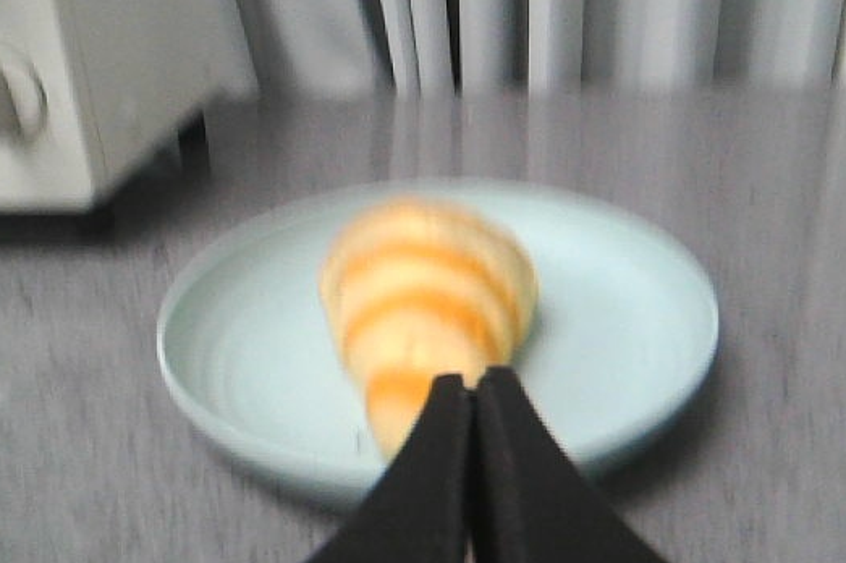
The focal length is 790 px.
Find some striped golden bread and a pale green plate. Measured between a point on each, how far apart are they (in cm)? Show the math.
Striped golden bread: pixel (429, 288), depth ≈ 26.8 cm
Pale green plate: pixel (618, 351), depth ≈ 30.1 cm
Offset in the image plane ≈ 7.5 cm
Depth offset = 30.1 − 26.8 = 3.3 cm
Straight-line distance = √(offset in the image plane² + depth offset²) = √(7.5² + 3.3²) = 8.2 cm
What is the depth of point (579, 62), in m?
0.674
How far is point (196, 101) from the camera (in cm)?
49.4
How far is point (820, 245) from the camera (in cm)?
39.7
